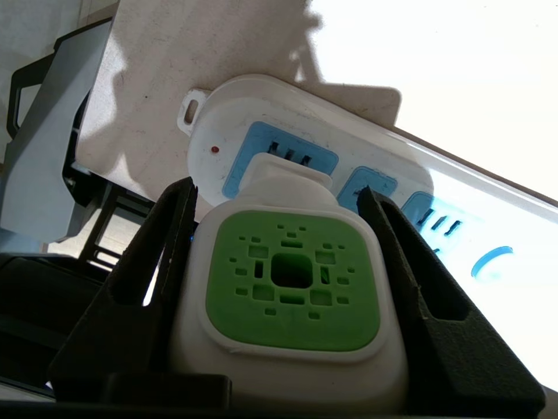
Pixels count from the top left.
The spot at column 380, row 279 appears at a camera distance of eight centimetres.
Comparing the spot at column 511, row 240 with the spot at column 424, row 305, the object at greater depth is the spot at column 511, row 240.
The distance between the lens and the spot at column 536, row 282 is seventeen centimetres.
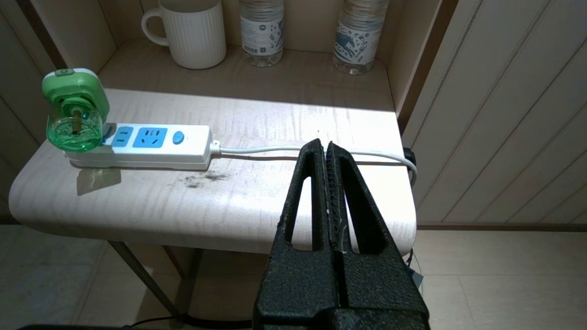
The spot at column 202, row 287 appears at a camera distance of ninety-seven centimetres.
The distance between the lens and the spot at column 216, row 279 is ninety-nine centimetres.
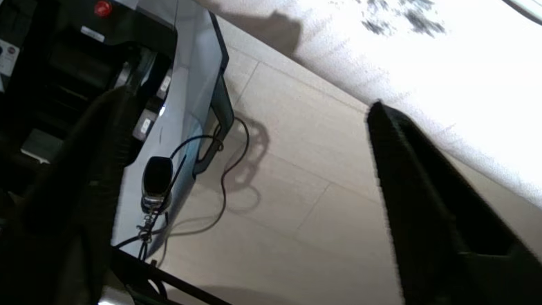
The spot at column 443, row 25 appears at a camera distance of twenty-four centimetres.
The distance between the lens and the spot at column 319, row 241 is one hundred twenty-two centimetres.
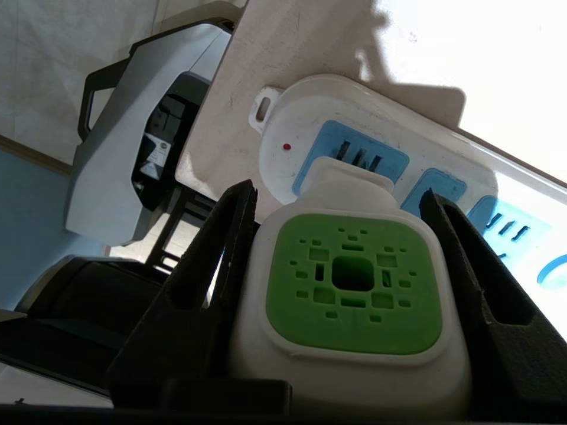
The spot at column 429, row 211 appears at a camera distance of twelve centimetres.
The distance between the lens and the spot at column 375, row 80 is fourteen centimetres.
